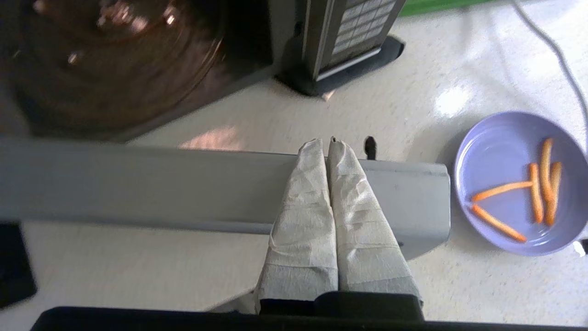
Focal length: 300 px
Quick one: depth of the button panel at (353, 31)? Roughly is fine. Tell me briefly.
In camera coordinates, the button panel at (353, 31) has a depth of 34 cm.

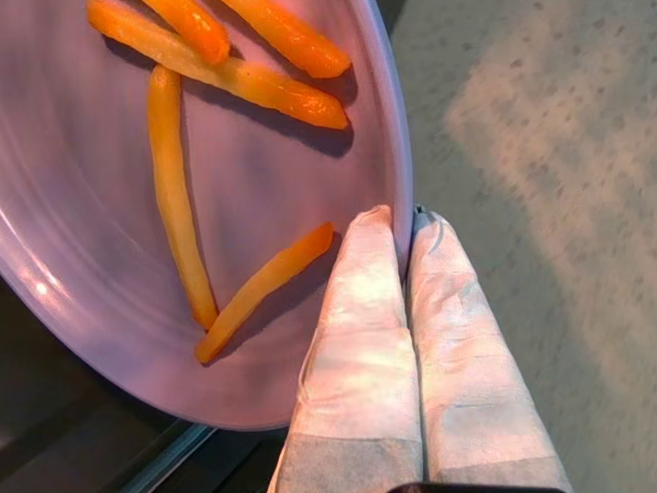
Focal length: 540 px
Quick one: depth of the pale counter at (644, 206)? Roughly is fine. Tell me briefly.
In camera coordinates, the pale counter at (644, 206) has a depth of 18 cm.

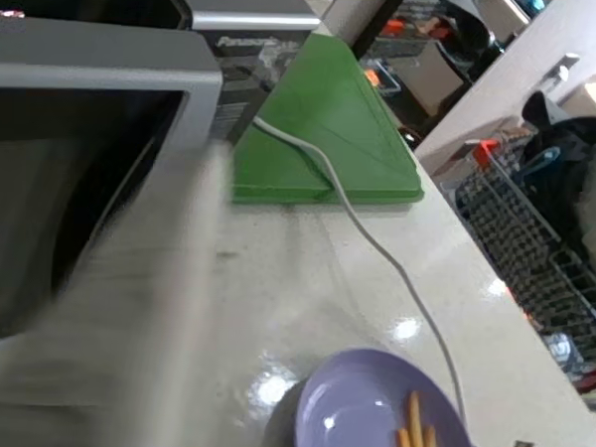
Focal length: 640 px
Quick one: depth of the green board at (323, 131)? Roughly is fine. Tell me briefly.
In camera coordinates, the green board at (323, 131) has a depth of 78 cm.

